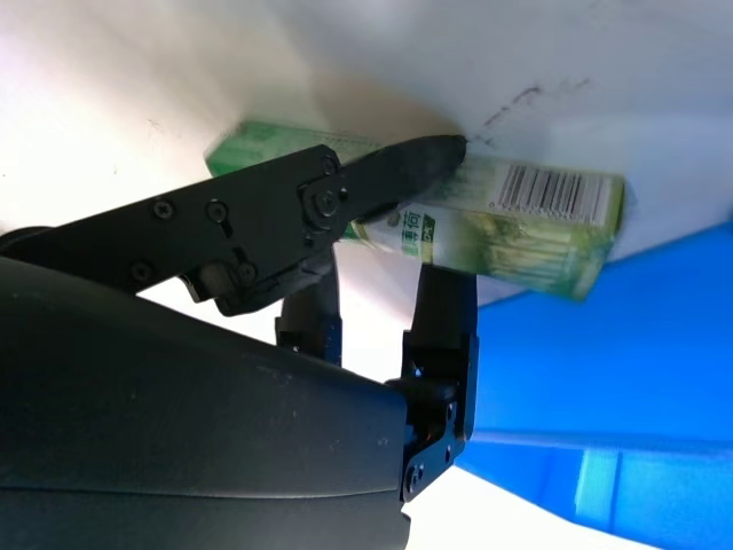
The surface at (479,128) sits 133 millimeters from the camera.
